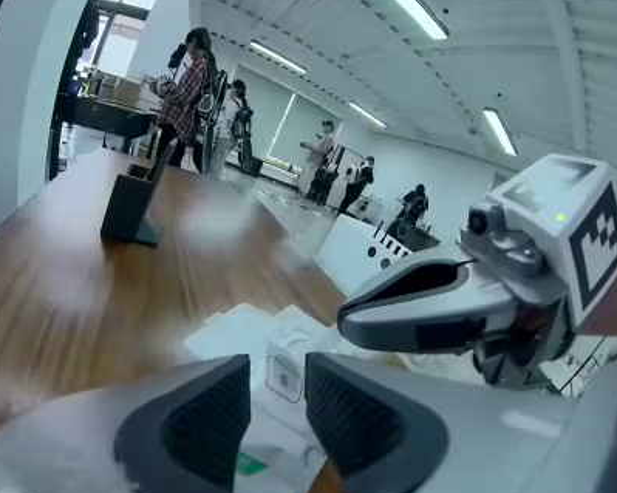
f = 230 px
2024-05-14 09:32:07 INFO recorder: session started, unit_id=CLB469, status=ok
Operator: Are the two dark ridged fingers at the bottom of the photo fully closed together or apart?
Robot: The two fingers are apart, with a gap between them.
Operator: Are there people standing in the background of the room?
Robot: Yes, several people are standing in the background.
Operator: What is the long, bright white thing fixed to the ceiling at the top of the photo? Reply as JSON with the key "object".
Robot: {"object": "ceiling light"}
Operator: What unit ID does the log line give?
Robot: The unit ID in the log line is CLB469.
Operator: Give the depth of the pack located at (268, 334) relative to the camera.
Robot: roughly 0.21 meters
